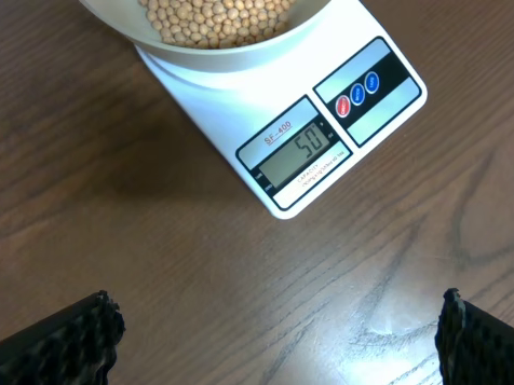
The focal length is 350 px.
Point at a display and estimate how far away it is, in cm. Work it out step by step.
Pixel: (305, 146)
Edge pixels: (267, 178), (322, 133)
Size in pixels = √((322 − 267)² + (178 − 133)²) = 71 px
Actual size ≈ 5.2 cm
Depth = focal length × actual size / size in pixels = 350 × 5.2 / 71 = 25.6 cm
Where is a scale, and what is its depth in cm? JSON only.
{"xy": [295, 117], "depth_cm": 25.1}
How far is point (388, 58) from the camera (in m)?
0.262
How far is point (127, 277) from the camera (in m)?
0.252
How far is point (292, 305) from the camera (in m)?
0.259
